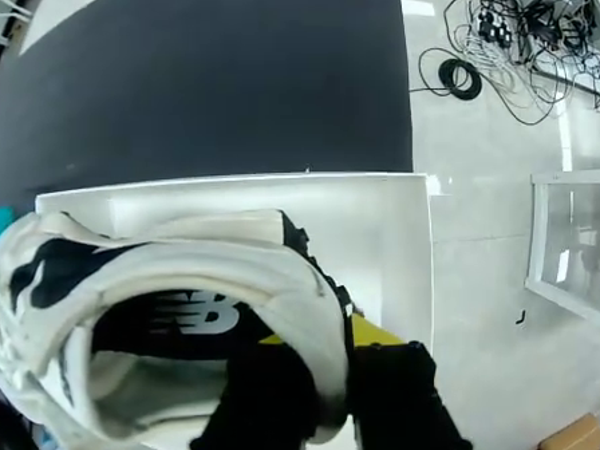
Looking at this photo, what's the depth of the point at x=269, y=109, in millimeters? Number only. 310
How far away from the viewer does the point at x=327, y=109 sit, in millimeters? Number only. 304
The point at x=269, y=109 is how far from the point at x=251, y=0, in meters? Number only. 0.175
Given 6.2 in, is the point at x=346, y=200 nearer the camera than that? Nope
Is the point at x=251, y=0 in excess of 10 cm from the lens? Yep
